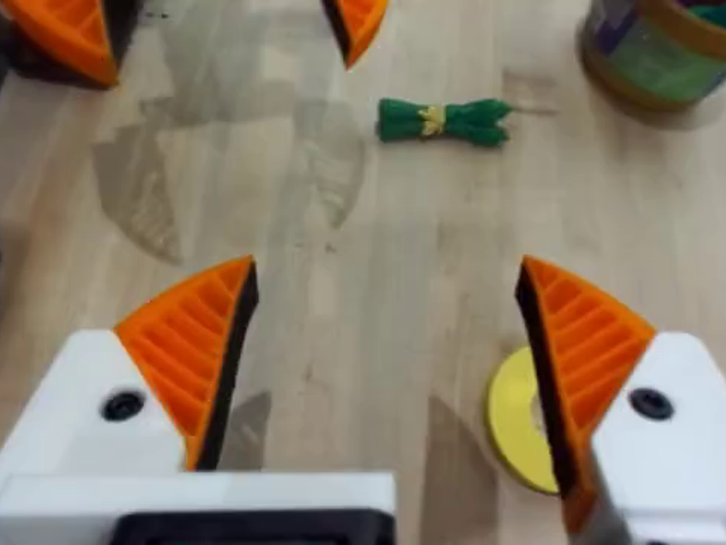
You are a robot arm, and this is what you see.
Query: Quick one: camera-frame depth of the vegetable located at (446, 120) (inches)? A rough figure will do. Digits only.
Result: 16
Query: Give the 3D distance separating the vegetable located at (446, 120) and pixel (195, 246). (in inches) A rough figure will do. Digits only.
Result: 8
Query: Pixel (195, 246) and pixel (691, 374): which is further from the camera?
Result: pixel (195, 246)
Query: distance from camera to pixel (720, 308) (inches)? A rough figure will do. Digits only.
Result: 16
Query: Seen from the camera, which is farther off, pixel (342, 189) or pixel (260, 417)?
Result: pixel (342, 189)
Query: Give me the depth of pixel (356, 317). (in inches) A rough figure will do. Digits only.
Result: 14
